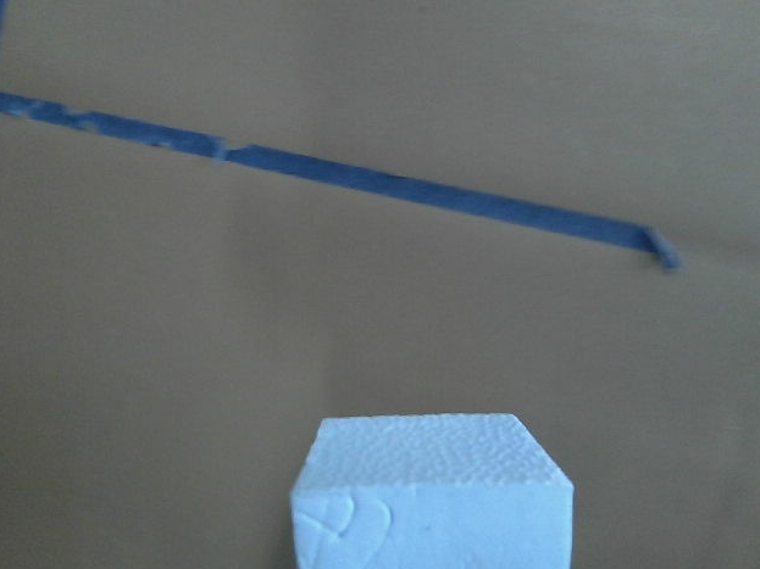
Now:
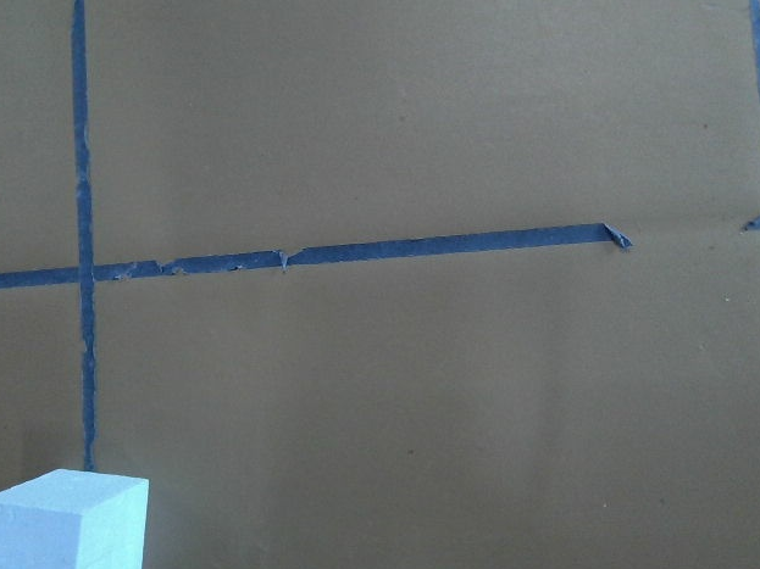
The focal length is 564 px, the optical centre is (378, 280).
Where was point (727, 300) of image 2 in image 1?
out of view
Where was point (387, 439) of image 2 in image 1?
[284, 415]
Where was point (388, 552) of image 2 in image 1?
[245, 550]
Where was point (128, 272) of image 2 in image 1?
[28, 110]
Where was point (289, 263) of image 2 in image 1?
[227, 158]
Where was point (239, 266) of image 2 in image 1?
[165, 143]
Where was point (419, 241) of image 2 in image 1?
[399, 179]
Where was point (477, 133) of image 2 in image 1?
[520, 57]
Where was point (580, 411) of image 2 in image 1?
hidden
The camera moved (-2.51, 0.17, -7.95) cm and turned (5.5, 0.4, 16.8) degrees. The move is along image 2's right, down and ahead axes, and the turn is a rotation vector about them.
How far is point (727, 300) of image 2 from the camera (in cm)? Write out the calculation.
Match in image 1: out of view, so can't triangulate
Depth by eye: about 29.1 cm
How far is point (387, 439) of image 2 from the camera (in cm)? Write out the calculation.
Match in image 1: (284, 415)
Lens distortion: small
With the camera's turn undone = (284, 415) rotated by (-5.5, -0.4, -16.8) degrees = (330, 496)
Disparity in x = 330 - 387 = -57 px
Pixels from centre = 330 - 378 = -48 px
Depth = (focal length * move right - pixels from centre * move ahead) / disparity = (564 * (-2.51) - (-48) * (-7.95)) / (-57) = (-1415.64 - 381.6) / (-57) = -1797.24 / (-57) = 31.5 cm
